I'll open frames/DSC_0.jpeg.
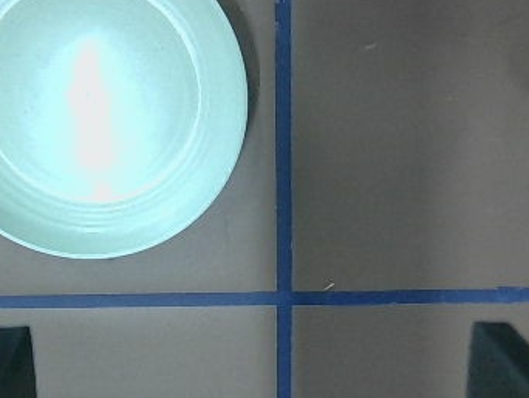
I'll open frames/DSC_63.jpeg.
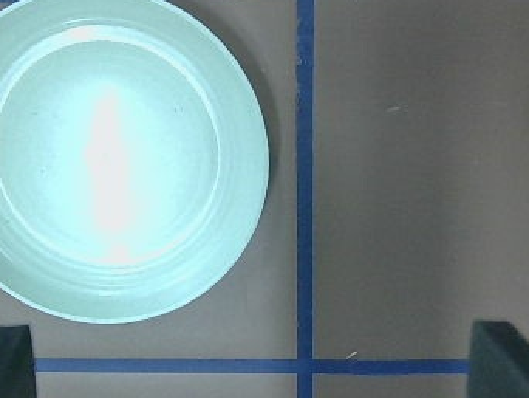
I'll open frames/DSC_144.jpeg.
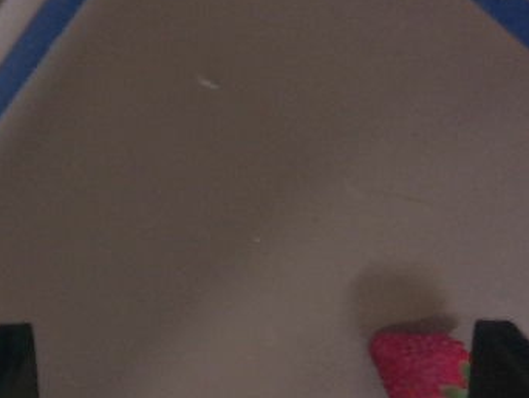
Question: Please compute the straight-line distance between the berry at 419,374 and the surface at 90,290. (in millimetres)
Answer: Approximately 115mm.

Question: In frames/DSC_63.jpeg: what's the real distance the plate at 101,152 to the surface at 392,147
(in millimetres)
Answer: Approximately 172mm.

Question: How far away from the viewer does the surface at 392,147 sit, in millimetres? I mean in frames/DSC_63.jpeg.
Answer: Approximately 432mm.

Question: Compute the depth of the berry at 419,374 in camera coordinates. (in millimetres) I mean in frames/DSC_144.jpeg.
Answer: Approximately 242mm.

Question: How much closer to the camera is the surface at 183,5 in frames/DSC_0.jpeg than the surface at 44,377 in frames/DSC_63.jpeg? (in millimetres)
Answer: 64mm.

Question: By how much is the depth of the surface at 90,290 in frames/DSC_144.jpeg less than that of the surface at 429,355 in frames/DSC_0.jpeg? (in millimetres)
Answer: 244mm.

